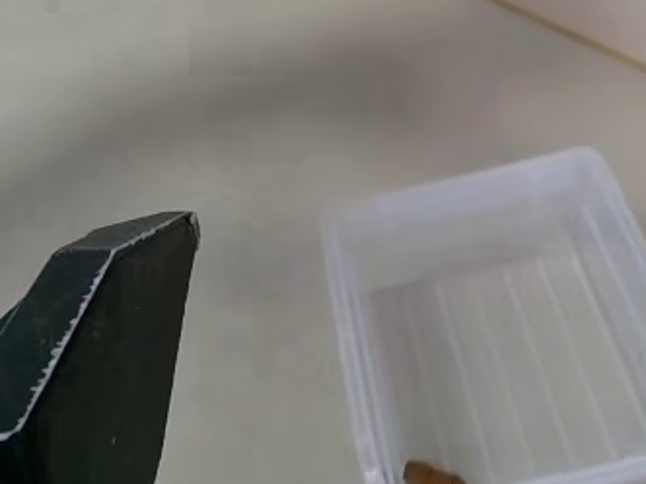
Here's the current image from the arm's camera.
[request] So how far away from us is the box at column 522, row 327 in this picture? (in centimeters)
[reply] 27.1 centimeters
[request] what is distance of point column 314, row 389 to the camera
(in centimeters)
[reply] 27.0 centimeters
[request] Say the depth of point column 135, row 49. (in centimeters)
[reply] 39.5 centimeters
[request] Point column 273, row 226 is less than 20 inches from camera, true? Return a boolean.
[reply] true
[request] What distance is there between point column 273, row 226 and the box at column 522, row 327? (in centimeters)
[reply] 10.5 centimeters
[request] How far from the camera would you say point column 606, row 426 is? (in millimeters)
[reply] 244 millimeters
